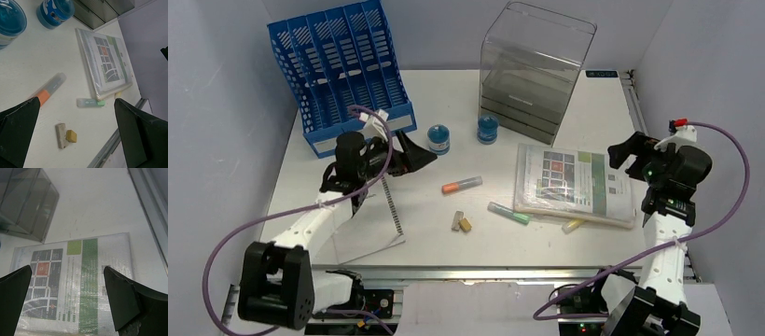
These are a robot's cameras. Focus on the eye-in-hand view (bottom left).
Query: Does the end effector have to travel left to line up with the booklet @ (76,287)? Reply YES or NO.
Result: NO
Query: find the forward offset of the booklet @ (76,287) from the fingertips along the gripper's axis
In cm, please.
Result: ~5.9cm
